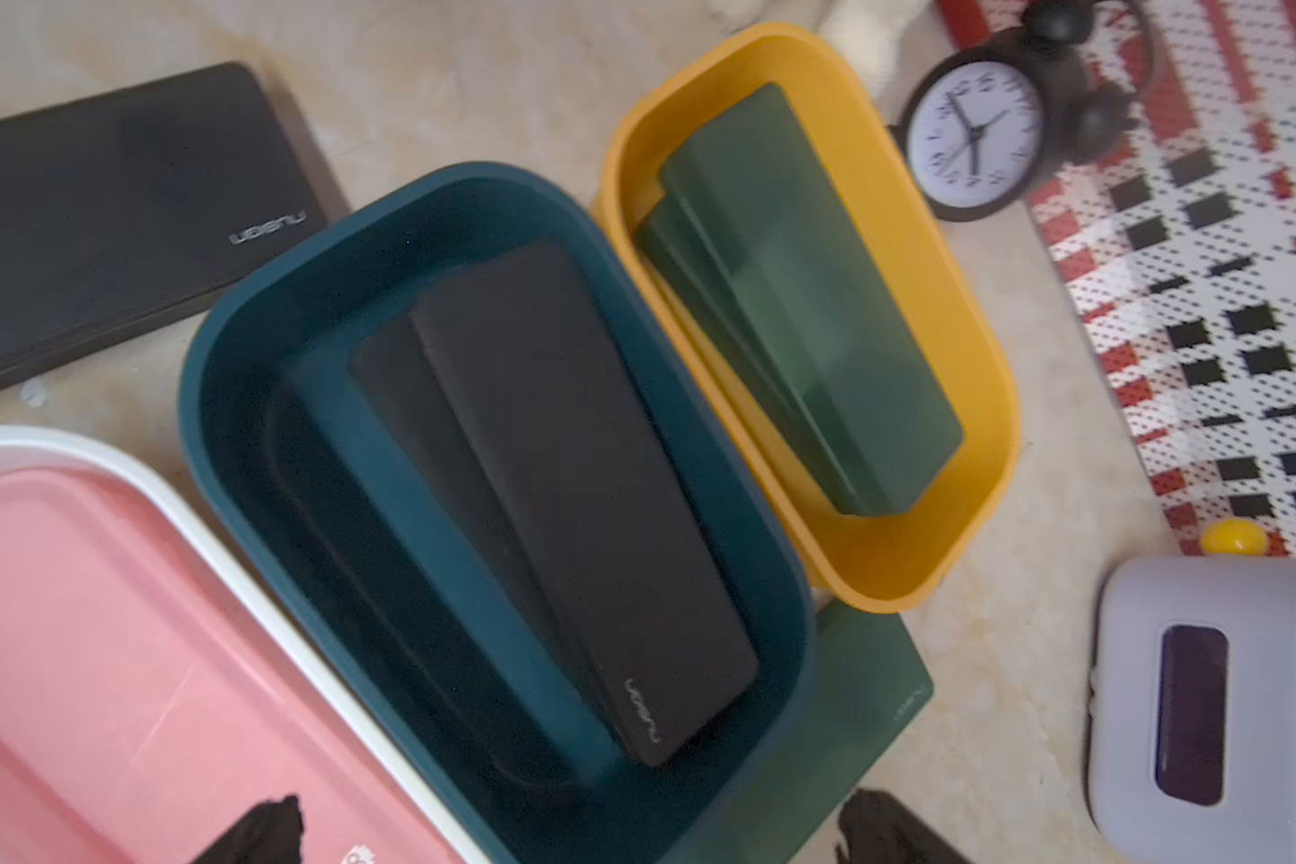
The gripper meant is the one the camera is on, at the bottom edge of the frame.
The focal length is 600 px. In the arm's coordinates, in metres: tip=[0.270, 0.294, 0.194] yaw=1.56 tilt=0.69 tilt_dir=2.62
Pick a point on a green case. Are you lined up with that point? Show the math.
Green case: pixel (748, 181)
Going straight down, the gripper lands at: (415, 683)
Error right in the picture ~ 0.137 m
Error up in the picture ~ 0.214 m
Picture right, in the arm's axes = (cos(yaw), sin(yaw)) = (cos(1.56), sin(1.56)) = (0.011, 1.000)
Picture up, in the arm's axes = (-sin(yaw), cos(yaw)) = (-1.000, 0.011)
Move = error right * picture right + error up * picture up = 0.137 * (0.011, 1.000) + 0.214 * (-1.000, 0.011) = (-0.212, 0.139) m
New position = tip + move = (0.270, 0.294) + (-0.212, 0.139) = (0.058, 0.433) m
Distance to move = sqrt((-0.212)**2 + 0.139**2) = 0.254 m
Lined up (within 0.02 m)? 0.254 >= 0.02, so no
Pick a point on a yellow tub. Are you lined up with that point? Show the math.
Yellow tub: pixel (878, 561)
Going straight down, the gripper lands at: (415, 683)
Error right in the picture ~ 0.232 m
Error up in the picture ~ 0.052 m
Picture right, in the arm's axes = (cos(yaw), sin(yaw)) = (cos(1.56), sin(1.56)) = (0.011, 1.000)
Picture up, in the arm's axes = (-sin(yaw), cos(yaw)) = (-1.000, 0.011)
Move = error right * picture right + error up * picture up = 0.232 * (0.011, 1.000) + 0.052 * (-1.000, 0.011) = (-0.049, 0.233) m
New position = tip + move = (0.270, 0.294) + (-0.049, 0.233) = (0.221, 0.527) m
Distance to move = sqrt((-0.049)**2 + 0.233**2) = 0.238 m
Lined up (within 0.02 m)? 0.238 >= 0.02, so no
